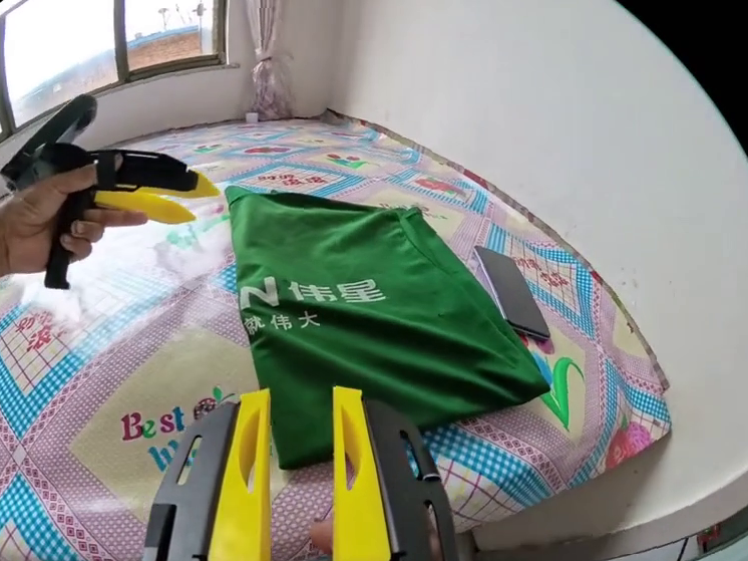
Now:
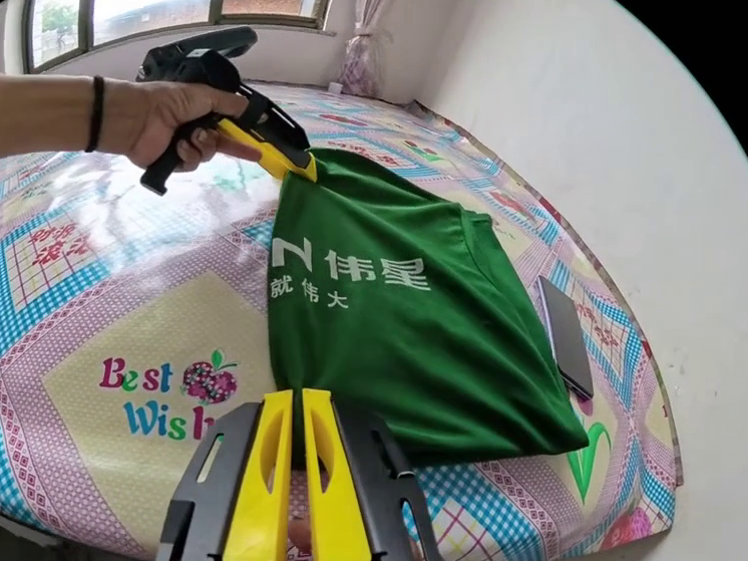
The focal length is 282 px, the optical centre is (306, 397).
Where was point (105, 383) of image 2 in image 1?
[128, 437]
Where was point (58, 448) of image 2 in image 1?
[99, 500]
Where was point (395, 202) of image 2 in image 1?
[337, 223]
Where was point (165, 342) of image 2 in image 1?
[170, 390]
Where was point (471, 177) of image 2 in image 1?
[396, 171]
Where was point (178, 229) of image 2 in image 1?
[153, 293]
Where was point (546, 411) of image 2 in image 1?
[503, 361]
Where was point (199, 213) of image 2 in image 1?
[165, 275]
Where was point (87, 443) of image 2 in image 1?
[124, 489]
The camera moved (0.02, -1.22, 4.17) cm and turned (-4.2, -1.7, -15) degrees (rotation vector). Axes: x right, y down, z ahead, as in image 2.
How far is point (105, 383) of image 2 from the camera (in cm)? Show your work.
Match in image 1: (128, 437)
Lens distortion: too large to triangulate
Estimated depth ≈ 18.5 cm
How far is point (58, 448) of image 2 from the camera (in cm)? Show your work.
Match in image 1: (99, 500)
Lens distortion: too large to triangulate
Estimated depth ≈ 16.1 cm
